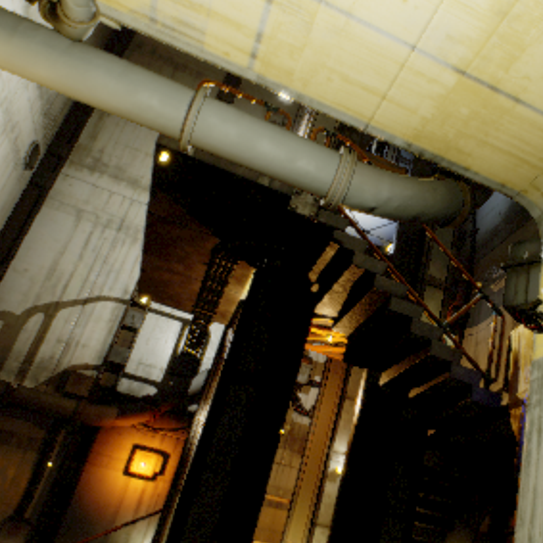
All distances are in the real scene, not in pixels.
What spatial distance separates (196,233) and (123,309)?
6.93m

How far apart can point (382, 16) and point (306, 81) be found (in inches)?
42.6

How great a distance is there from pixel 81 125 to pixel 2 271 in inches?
188

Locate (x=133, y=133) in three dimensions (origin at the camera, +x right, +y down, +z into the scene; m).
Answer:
(-3.78, -4.00, 19.58)

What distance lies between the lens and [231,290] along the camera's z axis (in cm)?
1288

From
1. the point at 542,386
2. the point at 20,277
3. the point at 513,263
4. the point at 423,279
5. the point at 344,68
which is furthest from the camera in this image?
the point at 20,277

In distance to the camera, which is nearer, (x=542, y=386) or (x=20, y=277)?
(x=542, y=386)

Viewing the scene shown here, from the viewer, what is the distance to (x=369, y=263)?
9138mm

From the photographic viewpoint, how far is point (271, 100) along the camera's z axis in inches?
837

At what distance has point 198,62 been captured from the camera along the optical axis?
69.5 ft

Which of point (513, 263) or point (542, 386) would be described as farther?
point (513, 263)

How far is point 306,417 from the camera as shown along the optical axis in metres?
17.1

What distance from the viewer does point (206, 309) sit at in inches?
553

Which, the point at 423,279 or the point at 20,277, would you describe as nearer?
the point at 423,279

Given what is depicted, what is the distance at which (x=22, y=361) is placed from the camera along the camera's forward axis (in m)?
16.4

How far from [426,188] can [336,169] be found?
103 cm

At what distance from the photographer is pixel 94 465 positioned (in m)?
15.7

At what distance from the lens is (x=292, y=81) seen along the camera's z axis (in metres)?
5.85

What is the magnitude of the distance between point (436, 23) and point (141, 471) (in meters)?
13.5

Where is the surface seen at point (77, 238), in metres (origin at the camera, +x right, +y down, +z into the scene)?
(-4.88, -0.81, 17.91)

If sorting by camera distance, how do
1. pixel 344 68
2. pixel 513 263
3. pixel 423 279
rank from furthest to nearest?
pixel 423 279 → pixel 513 263 → pixel 344 68

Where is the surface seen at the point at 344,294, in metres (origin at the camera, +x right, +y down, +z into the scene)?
(1.24, 0.38, 9.98)

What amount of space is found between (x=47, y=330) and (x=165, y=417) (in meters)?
3.59
